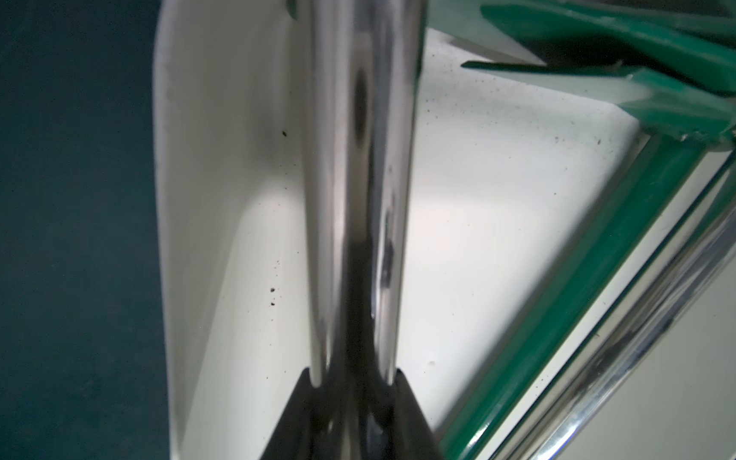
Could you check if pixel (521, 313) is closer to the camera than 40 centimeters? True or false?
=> true
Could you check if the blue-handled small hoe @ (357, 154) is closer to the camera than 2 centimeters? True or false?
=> false
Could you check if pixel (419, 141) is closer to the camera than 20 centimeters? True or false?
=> true
